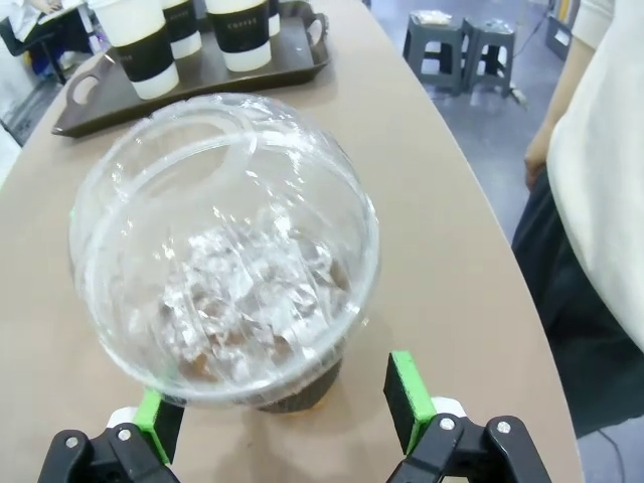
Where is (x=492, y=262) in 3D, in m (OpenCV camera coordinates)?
(0.127, 0.008, 0.253)

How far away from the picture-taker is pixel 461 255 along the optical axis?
0.848 feet

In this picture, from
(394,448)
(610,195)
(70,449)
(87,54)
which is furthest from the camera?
(87,54)

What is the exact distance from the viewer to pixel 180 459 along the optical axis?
19.1 cm

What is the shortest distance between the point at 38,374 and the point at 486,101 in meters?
2.197

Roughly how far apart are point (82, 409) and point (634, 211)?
44.1 centimetres

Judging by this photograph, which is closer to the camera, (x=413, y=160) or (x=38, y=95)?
(x=413, y=160)

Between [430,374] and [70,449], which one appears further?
[430,374]

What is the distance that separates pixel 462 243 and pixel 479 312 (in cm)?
5.8

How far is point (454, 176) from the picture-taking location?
304 mm

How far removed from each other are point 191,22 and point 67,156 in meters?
0.265

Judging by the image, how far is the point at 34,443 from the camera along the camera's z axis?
7.47 inches

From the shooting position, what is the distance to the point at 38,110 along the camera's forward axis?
81.73 inches

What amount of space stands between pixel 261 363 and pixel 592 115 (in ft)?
1.139

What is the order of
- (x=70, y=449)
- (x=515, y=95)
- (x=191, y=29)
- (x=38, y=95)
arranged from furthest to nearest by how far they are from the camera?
(x=38, y=95) > (x=515, y=95) > (x=191, y=29) > (x=70, y=449)

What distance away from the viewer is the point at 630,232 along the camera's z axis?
21.1 centimetres

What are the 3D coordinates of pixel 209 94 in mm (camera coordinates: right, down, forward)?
(-131, -185, 387)

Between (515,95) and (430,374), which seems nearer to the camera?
(430,374)

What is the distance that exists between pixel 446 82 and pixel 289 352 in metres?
2.070

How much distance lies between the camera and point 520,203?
54.35 inches

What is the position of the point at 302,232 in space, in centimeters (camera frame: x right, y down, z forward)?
(-0.4, -0.4, 7.1)

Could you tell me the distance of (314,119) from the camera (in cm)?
36.4

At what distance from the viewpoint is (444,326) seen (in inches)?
9.02
